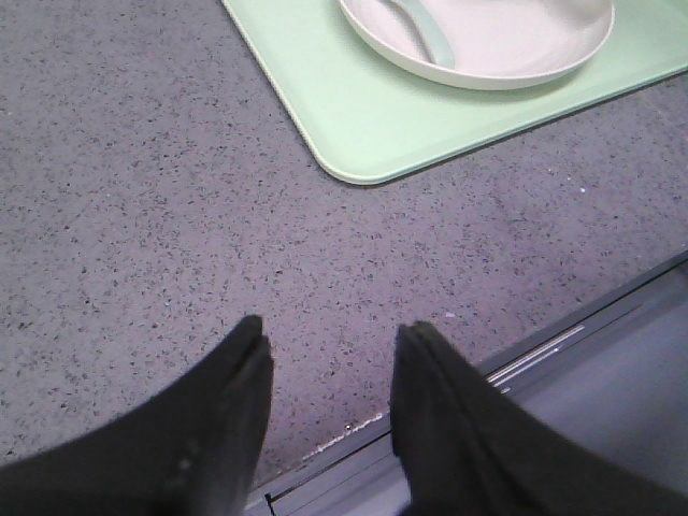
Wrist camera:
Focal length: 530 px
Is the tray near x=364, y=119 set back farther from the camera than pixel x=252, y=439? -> Yep.
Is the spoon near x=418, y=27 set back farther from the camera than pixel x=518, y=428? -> Yep.
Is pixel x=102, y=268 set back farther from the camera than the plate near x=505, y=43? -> Nope.
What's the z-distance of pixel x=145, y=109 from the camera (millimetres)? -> Pixel x=145, y=109 sits about 367 millimetres away.
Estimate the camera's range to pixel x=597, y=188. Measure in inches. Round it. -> It's about 14 inches away.
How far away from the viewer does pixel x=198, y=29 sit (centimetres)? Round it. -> Maybe 42 centimetres.
